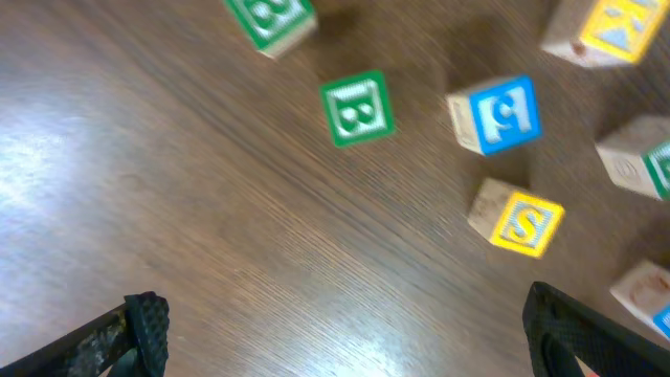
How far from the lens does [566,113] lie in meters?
0.192

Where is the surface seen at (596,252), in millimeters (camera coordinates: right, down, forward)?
(168, 41, 217)

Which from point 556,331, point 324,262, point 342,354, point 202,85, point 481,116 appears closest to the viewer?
point 556,331

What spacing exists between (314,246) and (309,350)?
0.079 meters

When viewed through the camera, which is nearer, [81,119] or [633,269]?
[81,119]

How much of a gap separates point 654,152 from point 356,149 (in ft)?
0.491

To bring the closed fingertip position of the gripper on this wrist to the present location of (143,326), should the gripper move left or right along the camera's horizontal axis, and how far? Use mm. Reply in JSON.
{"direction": "left", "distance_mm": 45}

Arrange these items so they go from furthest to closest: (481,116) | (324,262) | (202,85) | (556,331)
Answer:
(324,262) > (202,85) > (481,116) > (556,331)

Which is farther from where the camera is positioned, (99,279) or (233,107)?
(99,279)

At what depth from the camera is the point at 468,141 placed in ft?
0.587

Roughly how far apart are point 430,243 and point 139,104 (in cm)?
18.7

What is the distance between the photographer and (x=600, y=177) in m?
0.203

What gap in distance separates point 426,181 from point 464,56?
7.2 cm

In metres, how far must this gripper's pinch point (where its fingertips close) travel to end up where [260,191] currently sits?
0.119

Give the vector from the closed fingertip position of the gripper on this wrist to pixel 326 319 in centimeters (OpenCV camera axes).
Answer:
(-0.5, 5.3, 13.1)

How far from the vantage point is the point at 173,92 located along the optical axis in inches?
7.26

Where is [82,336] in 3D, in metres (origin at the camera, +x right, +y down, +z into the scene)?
(-0.051, 0.030, 0.068)

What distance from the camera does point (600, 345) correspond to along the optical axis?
0.065 metres

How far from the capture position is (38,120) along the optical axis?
7.35 inches

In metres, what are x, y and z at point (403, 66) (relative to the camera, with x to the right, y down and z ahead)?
(0.037, -0.066, 0.183)

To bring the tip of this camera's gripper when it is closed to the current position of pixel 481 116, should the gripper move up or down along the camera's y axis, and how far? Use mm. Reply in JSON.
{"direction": "up", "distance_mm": 68}

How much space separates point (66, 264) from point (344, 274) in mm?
175

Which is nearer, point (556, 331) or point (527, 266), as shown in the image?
point (556, 331)

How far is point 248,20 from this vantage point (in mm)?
148

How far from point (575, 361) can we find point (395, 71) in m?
0.150

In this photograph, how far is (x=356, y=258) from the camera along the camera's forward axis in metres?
0.214

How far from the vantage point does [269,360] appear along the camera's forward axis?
235 millimetres
